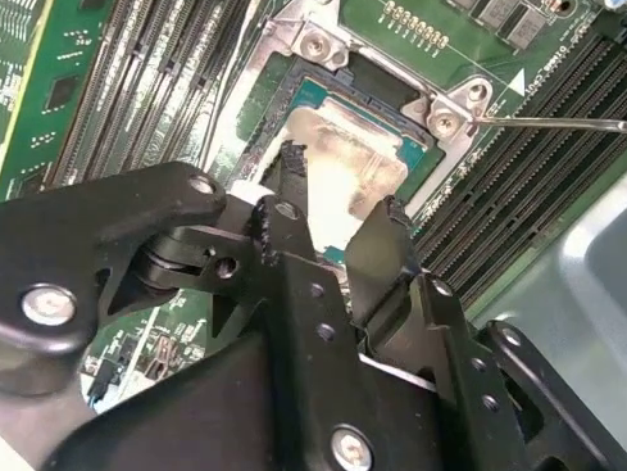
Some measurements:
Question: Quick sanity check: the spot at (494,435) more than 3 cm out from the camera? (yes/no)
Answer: Yes.

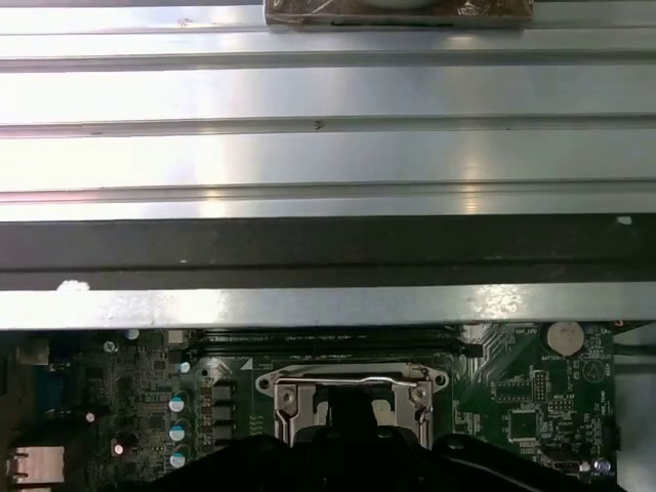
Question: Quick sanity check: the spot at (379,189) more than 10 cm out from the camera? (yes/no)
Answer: Yes.

